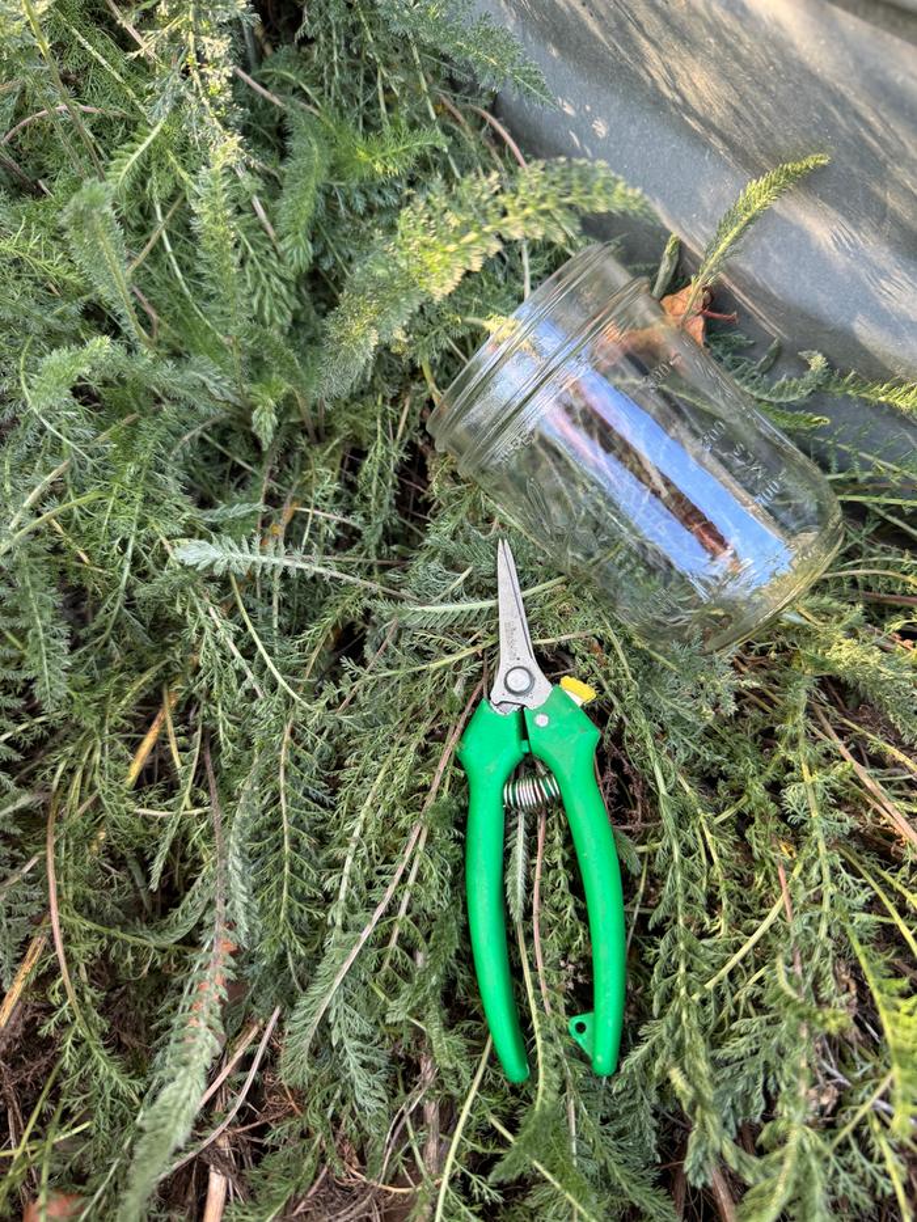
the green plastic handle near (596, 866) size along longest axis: 12.4 centimetres
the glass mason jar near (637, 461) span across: 8.4 centimetres
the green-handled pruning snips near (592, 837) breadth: 4.6 centimetres
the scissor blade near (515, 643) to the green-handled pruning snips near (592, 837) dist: 6.9 centimetres
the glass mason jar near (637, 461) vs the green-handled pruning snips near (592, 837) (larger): The green-handled pruning snips
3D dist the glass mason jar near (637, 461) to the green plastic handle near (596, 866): 13.5 centimetres
